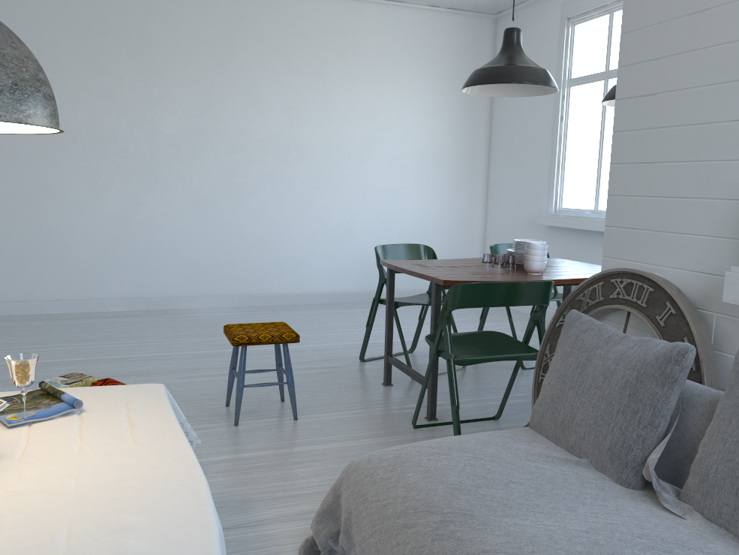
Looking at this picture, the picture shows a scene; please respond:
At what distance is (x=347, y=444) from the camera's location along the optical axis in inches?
150

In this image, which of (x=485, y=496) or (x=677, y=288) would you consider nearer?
(x=485, y=496)

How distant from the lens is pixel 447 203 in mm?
8724

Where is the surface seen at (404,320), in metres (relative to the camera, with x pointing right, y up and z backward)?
(0.39, -0.48, -7.40)

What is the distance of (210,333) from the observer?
6.49 meters

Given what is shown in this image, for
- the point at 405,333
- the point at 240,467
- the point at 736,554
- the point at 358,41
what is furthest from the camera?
the point at 358,41

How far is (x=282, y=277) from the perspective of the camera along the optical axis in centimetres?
810

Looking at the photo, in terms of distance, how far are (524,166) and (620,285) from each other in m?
5.24

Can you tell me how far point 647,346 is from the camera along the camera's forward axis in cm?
226

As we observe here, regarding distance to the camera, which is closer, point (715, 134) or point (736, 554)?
point (736, 554)

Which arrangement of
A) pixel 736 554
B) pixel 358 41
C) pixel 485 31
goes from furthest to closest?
1. pixel 485 31
2. pixel 358 41
3. pixel 736 554

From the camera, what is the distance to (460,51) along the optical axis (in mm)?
8487

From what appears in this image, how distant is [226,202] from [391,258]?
2.96 metres

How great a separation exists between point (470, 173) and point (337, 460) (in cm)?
590

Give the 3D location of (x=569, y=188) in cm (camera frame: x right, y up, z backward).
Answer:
(220, 98, -734)

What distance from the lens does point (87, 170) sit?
7201 millimetres

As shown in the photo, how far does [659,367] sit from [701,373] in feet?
1.61

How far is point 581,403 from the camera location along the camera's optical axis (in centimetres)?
236

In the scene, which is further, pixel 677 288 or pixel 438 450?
pixel 677 288

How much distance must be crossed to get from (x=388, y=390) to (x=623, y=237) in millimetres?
2255

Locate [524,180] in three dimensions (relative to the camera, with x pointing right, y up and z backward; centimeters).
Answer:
(187, 117, -804)

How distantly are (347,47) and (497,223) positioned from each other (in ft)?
9.44

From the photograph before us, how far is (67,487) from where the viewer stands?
5.39 feet
